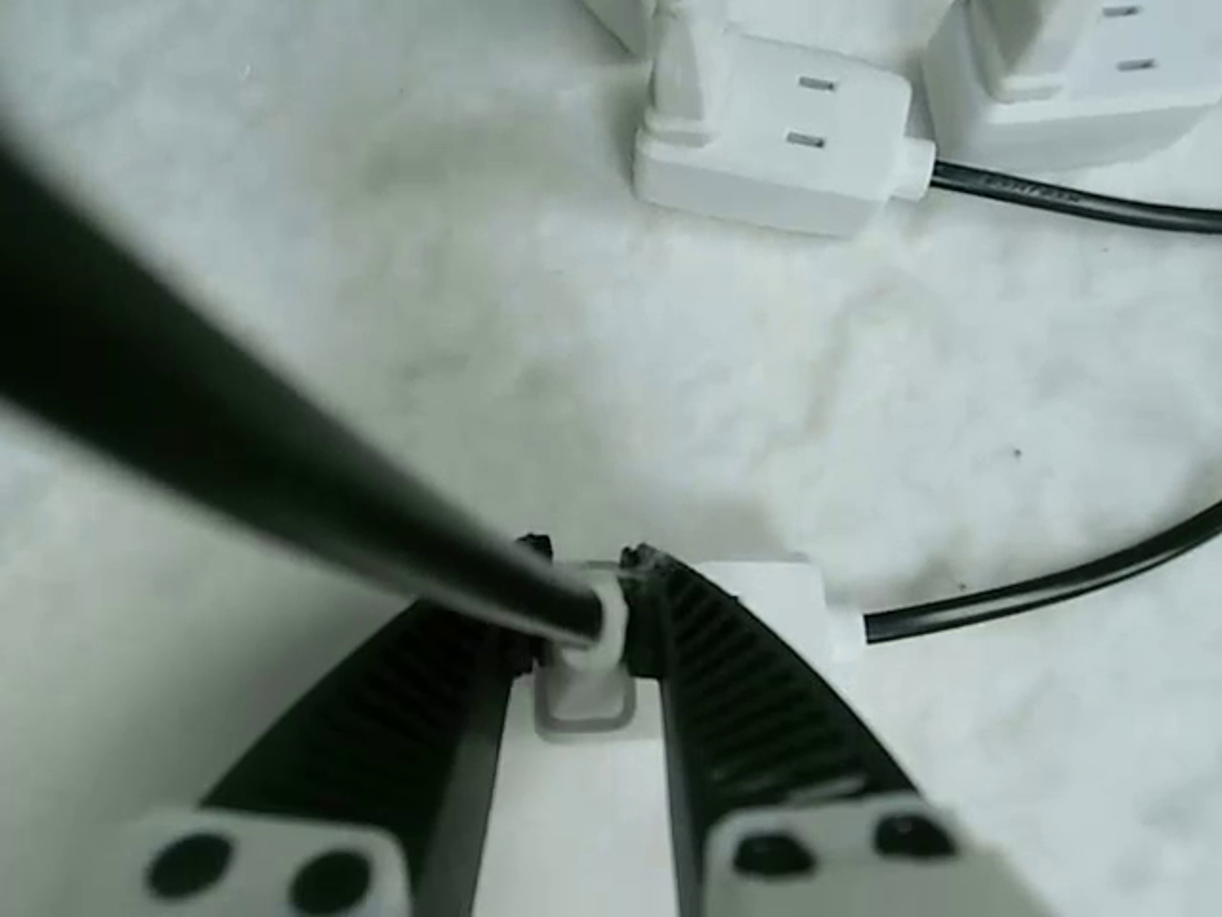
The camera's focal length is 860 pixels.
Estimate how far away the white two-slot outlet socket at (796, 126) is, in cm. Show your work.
Real span ≈ 4.9 cm
Edges: (650, 99), (907, 147)
Apparent span = √((907 - 650)² + (147 - 99)²) = 261 px
Distance = focal length × real span / apparent span = 860 × 4.9 / 261 = 16.1 cm
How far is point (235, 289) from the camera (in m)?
0.174
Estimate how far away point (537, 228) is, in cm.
17.7
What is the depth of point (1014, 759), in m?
0.153
